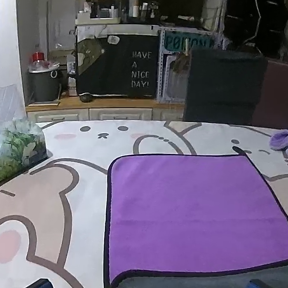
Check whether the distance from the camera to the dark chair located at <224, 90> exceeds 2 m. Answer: no
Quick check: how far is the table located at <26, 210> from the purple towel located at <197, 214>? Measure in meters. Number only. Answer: 0.266
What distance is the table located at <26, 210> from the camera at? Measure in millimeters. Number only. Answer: 420
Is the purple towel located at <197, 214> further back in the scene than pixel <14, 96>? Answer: no
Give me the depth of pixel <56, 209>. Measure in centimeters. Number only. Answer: 42.6
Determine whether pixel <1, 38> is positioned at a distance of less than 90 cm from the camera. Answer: no
